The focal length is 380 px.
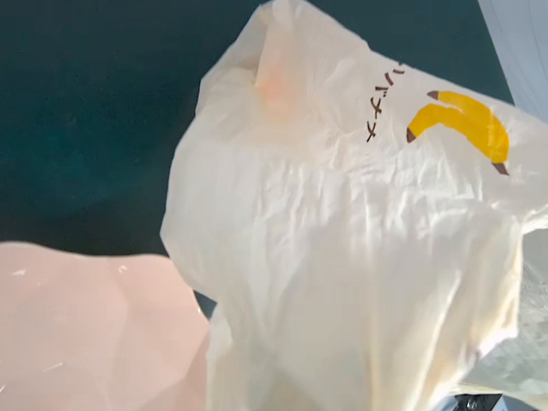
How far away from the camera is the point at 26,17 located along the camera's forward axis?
0.33 metres

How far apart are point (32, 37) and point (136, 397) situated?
26.9 cm

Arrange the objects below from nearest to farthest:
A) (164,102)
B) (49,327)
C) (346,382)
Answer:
(346,382) → (49,327) → (164,102)

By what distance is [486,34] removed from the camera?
54.6 cm

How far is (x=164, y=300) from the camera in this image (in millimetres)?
310

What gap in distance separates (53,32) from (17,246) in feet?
0.54

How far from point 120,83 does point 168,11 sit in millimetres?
78

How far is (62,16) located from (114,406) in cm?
28.5

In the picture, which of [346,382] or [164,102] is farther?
[164,102]

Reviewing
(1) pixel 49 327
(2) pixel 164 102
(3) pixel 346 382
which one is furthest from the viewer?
(2) pixel 164 102

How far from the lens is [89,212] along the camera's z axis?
33.6cm

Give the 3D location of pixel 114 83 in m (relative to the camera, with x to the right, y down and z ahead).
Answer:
(-0.129, -0.098, 0.345)

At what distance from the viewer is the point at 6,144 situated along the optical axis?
319mm

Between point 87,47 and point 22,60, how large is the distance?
4.3 centimetres

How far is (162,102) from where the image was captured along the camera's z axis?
0.36m

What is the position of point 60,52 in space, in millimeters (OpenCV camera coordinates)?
(-163, -115, 332)

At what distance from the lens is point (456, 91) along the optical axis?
0.497ft

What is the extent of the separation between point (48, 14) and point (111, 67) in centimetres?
5.4

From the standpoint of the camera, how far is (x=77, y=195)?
33.3 cm

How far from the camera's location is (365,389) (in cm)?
8.0

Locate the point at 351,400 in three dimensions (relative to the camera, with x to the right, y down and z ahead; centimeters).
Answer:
(1.6, 3.6, 7.7)

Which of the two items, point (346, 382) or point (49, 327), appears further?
point (49, 327)

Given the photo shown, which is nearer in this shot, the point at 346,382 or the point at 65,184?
the point at 346,382
